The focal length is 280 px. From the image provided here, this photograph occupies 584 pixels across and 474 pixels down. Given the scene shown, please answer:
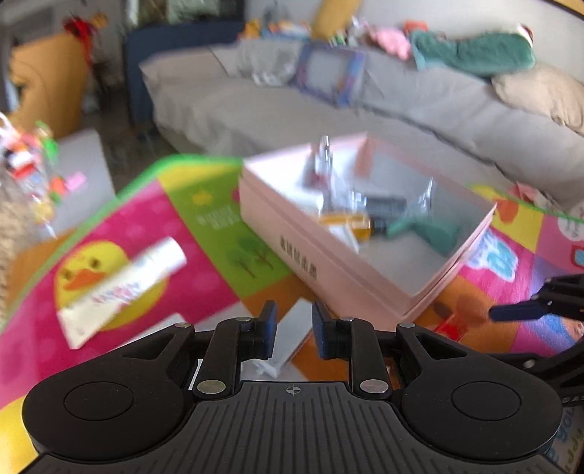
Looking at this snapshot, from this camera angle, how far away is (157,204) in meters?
0.312

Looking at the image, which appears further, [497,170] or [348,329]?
[497,170]

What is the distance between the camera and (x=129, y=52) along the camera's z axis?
1.360 metres

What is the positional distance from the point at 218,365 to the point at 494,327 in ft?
0.854

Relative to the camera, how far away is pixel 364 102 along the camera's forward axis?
3.581 ft

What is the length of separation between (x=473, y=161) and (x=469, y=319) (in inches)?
27.76

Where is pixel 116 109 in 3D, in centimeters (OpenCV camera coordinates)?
(-207.9, -151.4, 252.5)

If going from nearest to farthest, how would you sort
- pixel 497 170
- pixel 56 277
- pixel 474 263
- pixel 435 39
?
pixel 56 277
pixel 474 263
pixel 497 170
pixel 435 39

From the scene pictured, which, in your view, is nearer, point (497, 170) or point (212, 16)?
point (497, 170)

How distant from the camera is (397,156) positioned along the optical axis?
331 mm

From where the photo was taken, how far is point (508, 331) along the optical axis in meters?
0.198

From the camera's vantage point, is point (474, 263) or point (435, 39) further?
point (435, 39)

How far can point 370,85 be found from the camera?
1035 mm

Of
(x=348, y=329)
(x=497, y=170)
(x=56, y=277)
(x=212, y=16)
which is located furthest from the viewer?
(x=212, y=16)

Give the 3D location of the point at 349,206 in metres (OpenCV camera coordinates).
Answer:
(0.061, -0.032, 0.289)

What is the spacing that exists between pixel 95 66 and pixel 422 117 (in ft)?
12.637

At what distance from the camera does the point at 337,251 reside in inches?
7.38

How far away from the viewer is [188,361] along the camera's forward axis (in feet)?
0.261

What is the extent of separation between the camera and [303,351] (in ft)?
0.623

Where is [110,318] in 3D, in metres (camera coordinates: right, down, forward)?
(-0.152, 0.067, 0.187)

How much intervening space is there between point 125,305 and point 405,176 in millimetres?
346

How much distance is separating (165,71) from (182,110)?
661 millimetres

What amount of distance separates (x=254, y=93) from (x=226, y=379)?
1.264m
